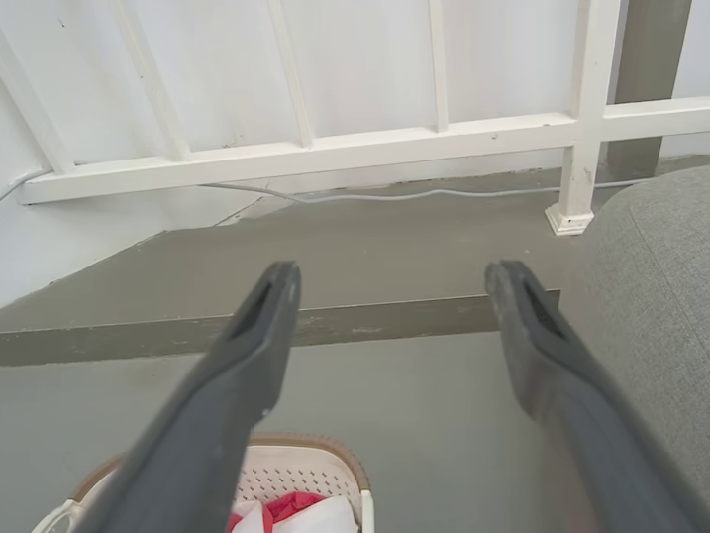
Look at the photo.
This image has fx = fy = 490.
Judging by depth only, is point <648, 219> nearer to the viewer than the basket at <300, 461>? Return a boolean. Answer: true
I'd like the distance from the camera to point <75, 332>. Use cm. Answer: 75.9 cm
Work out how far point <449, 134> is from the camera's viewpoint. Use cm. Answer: 65.6 cm
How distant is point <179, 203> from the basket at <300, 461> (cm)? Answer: 62.2 cm
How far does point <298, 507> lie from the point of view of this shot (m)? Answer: 0.501 m
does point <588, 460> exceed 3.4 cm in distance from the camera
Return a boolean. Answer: true
